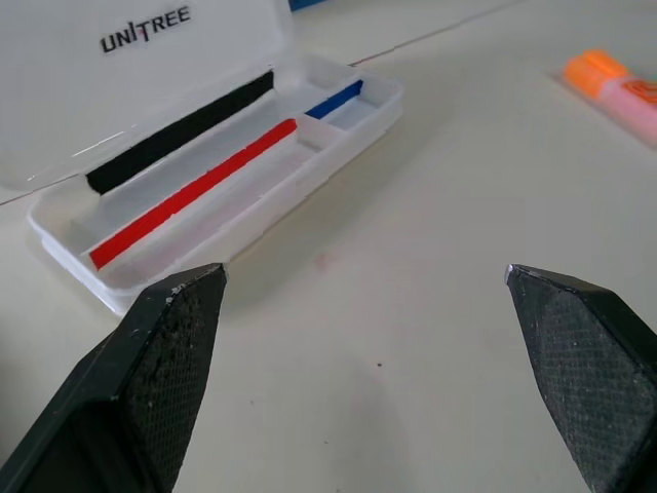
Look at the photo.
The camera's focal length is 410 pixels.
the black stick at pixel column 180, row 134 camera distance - 23 centimetres
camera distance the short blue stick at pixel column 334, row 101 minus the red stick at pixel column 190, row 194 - 5 centimetres
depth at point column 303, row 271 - 18 centimetres
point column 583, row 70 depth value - 27 centimetres
